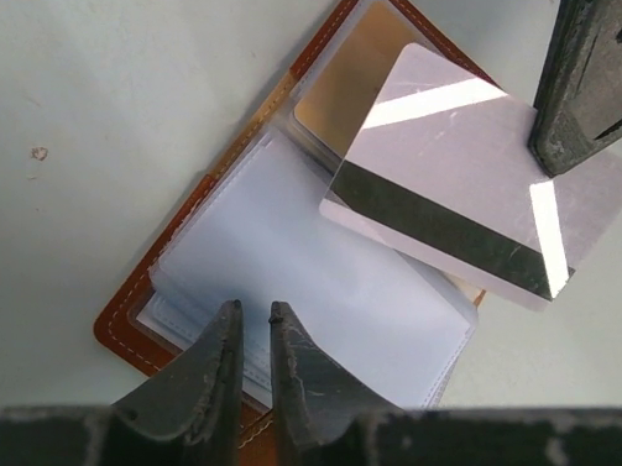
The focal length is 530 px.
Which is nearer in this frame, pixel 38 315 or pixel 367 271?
pixel 38 315

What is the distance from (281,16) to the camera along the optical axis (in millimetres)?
178

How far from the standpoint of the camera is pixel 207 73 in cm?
16.4

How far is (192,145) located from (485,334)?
4.91 inches

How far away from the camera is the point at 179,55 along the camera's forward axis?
16.1cm

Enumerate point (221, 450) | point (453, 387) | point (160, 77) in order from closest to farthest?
point (221, 450) < point (160, 77) < point (453, 387)

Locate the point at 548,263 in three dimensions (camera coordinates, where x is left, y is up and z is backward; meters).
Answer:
(-0.072, -0.010, -0.169)

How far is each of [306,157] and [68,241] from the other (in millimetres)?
73

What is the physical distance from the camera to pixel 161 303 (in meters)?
0.146

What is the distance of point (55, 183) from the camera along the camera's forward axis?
0.460 feet

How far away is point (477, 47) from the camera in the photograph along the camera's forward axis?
0.215 metres

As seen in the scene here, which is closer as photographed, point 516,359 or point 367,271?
point 367,271

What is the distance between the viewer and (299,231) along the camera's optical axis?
0.160m

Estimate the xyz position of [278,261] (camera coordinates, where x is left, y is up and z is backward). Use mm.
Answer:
(10, -8, -157)

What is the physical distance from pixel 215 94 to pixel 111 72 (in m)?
0.031

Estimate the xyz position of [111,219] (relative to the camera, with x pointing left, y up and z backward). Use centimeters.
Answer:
(5.7, 0.4, -14.6)

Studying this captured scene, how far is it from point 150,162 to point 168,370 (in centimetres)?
7.9

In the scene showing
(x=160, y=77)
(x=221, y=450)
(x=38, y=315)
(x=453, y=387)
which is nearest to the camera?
(x=221, y=450)

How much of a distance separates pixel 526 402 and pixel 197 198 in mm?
144

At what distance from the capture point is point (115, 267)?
0.475 ft

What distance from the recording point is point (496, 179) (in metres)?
0.161

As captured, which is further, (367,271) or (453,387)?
(453,387)

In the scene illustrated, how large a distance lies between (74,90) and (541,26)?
189 mm
